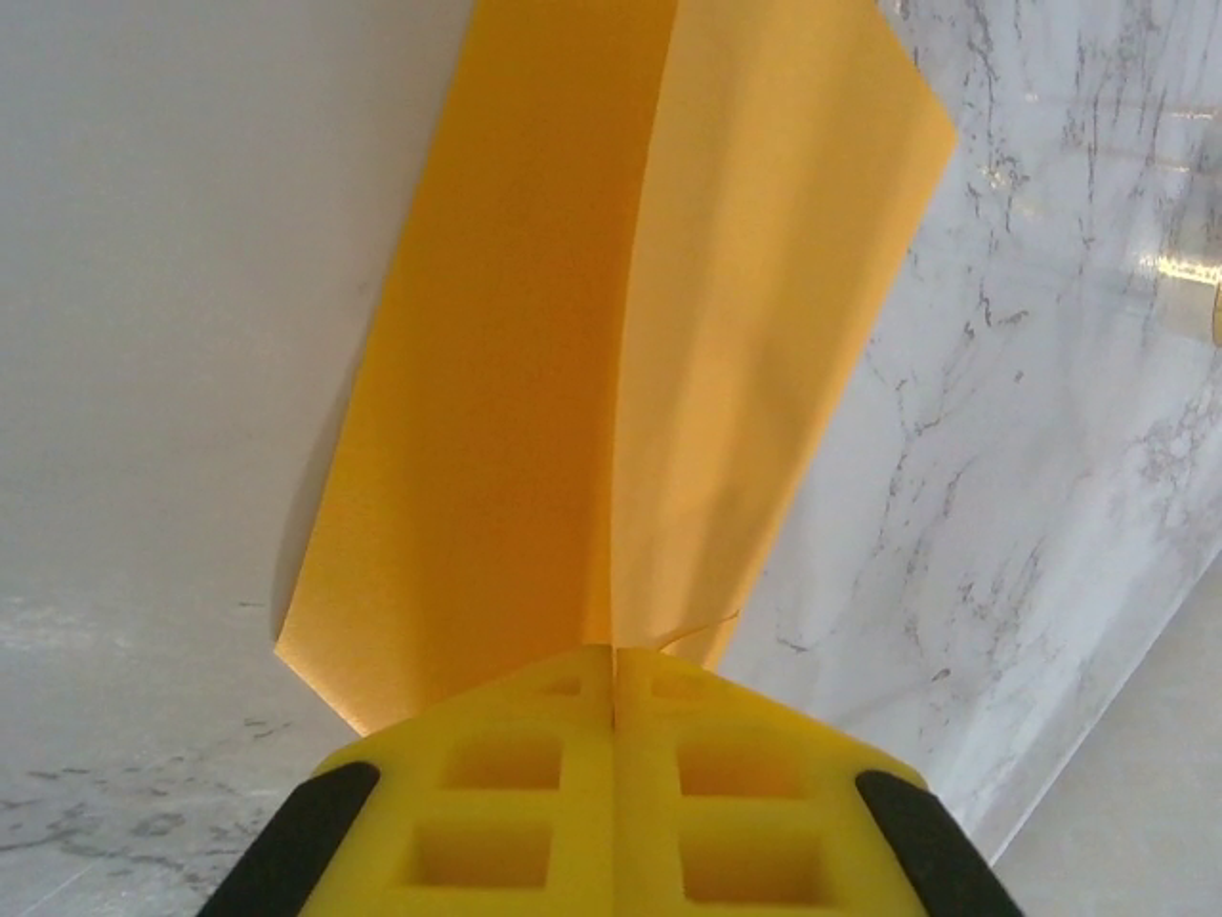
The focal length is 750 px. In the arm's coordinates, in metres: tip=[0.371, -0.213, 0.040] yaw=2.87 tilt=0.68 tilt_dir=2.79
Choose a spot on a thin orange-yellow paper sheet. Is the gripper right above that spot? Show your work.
Thin orange-yellow paper sheet: at (673, 195)
Going straight down, the gripper lands at: (506, 578)
Gap right in the picture: about 0.031 m
Gap up in the picture: about 0.051 m
Picture right, in the arm's axes = (cos(yaw), sin(yaw)) = (cos(2.87), sin(2.87)) = (-0.963, 0.268)
Picture up, in the arm's axes = (-sin(yaw), cos(yaw)) = (-0.268, -0.963)
Move = gap right * picture right + gap up * picture up = 0.031 * (-0.963, 0.268) + 0.051 * (-0.268, -0.963) = (-0.044, -0.041) m
New position = tip + move = (0.371, -0.213) + (-0.044, -0.041) = (0.327, -0.254) m
Length of the move = sqrt((-0.044)^2 + (-0.041)^2) = 0.060 m
Lined up (within 0.02 m)? 0.060 >= 0.02, so no
